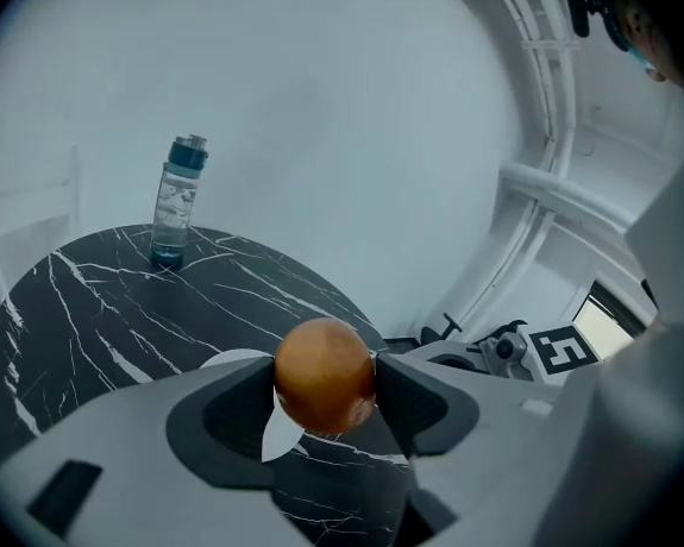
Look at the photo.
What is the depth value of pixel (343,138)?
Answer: 0.611 m.
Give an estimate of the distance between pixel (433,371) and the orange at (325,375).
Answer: 0.057 m.
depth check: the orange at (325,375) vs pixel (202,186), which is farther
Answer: Pixel (202,186).
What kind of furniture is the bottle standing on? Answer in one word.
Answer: Table
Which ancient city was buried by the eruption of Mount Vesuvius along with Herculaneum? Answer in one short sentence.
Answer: Pompeii was buried along with Herculaneum in AD 79.
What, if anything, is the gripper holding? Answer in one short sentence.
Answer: The gripper is holding a round, orange-coloured object that looks like a fruit.
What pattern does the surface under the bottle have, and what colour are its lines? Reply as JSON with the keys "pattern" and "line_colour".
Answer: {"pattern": "marble", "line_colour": "white"}
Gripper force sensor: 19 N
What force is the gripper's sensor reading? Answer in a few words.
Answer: 19 N
